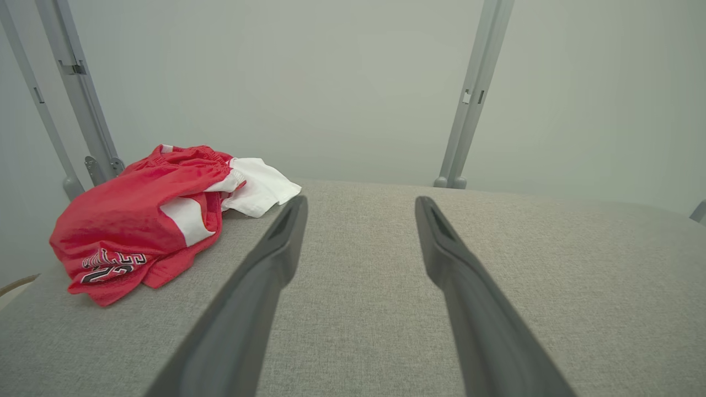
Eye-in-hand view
Q1. Which of the red garment seen at (138, 220) or point (535, 197) is the shorter distance from the camera?
A1. the red garment seen at (138, 220)

Q2. Which of the number seen at (104, 272) or point (341, 104) is the shorter distance from the camera?
A2. the number seen at (104, 272)

Q3. Which of point (315, 299) or point (636, 91) is the shorter distance from the camera?
A3. point (315, 299)

Q4. Which of point (334, 268) or point (453, 27) is the shorter distance from the camera?
A4. point (334, 268)

